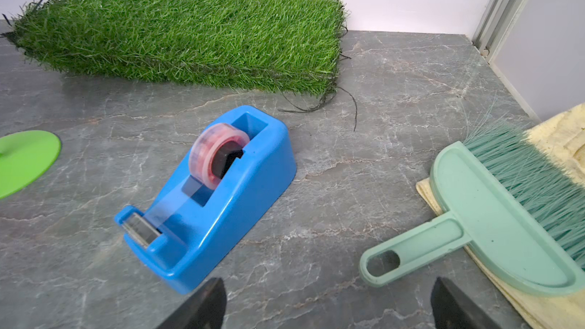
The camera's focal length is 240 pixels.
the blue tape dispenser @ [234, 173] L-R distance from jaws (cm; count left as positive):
+6
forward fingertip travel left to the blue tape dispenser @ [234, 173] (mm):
72
